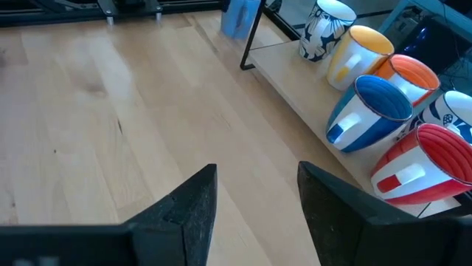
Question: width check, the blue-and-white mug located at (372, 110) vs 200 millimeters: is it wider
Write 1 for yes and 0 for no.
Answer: 0

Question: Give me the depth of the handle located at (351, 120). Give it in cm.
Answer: About 32.0 centimeters

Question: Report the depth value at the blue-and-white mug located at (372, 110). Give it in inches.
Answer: About 12.1 inches

